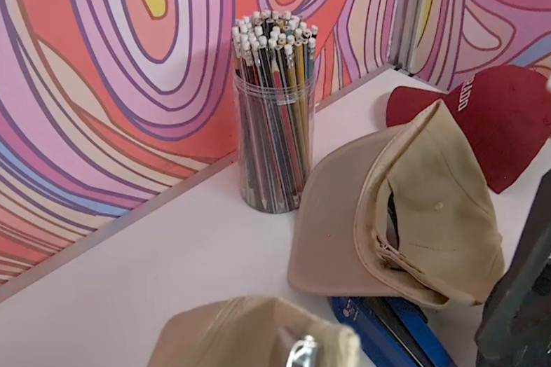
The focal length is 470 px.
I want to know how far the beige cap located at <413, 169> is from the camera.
Somewhere near 48.0 centimeters.
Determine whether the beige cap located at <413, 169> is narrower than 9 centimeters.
No.
